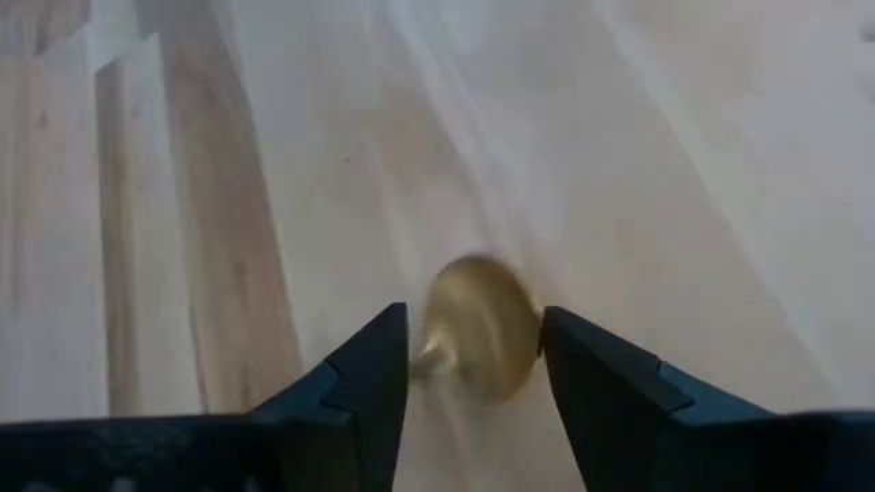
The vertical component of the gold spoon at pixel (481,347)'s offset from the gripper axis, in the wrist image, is 0.8 centimeters down.
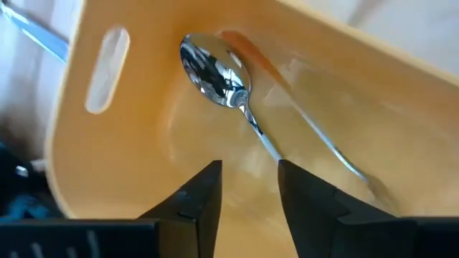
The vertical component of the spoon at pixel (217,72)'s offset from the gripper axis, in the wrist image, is 4.1 centimeters up.
